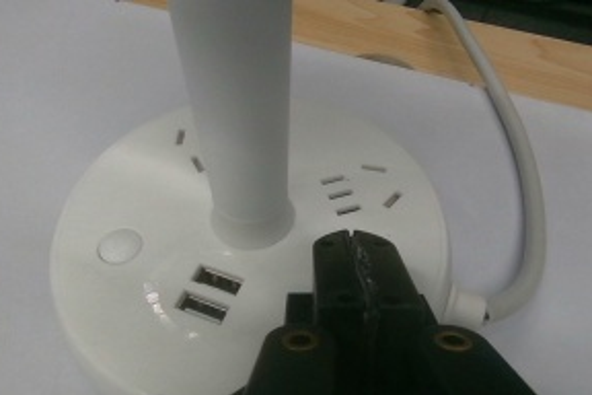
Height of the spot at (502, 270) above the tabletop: 0 centimeters
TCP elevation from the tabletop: 4 centimeters
